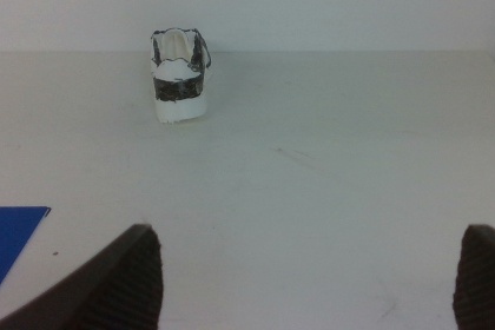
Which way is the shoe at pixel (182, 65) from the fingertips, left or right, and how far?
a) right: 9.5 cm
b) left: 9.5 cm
b
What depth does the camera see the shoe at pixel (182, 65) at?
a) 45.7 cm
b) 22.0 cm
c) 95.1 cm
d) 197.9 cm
a
